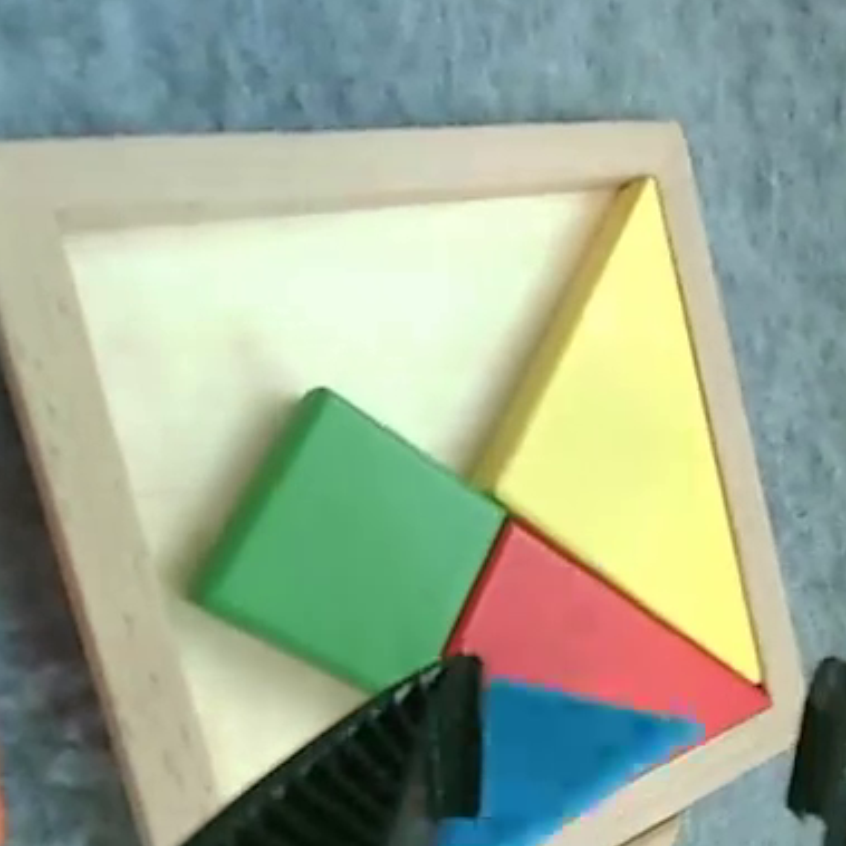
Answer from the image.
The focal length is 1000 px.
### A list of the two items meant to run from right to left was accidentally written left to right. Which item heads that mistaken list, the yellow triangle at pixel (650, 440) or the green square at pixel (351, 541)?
The green square.

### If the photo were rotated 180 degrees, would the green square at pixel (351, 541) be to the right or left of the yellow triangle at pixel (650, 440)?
Right.

